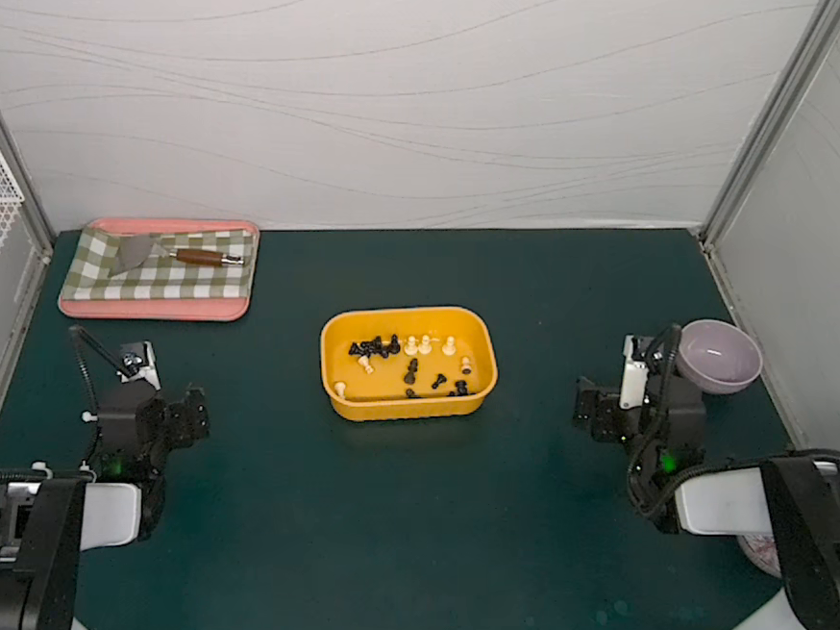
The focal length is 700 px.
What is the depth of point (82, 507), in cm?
52.3
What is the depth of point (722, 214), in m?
1.214
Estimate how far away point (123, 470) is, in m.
0.748
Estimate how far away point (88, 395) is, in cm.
72.0
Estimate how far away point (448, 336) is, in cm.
106.4
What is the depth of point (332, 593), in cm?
84.7
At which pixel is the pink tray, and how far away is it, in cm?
(209, 309), 112.8 cm
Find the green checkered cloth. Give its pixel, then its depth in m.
(91, 274), 1.170 m
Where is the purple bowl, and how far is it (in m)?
(712, 356), 1.049 m
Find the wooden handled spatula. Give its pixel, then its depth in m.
(134, 251), 1.204 m
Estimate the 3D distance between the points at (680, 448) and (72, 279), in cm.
92.5
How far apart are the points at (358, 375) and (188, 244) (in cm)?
39.5
